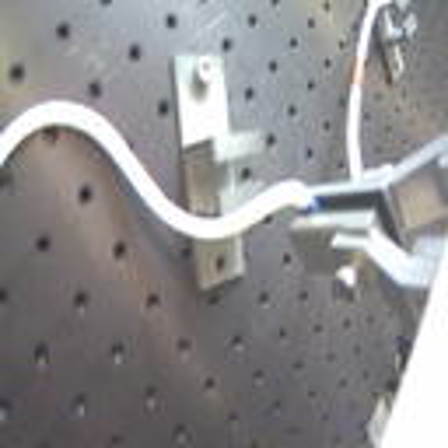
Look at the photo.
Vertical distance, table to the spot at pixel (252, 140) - 3 centimeters
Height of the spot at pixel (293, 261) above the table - 0 centimeters
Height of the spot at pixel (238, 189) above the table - 3 centimeters
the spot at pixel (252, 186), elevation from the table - 3 centimeters
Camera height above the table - 16 centimeters
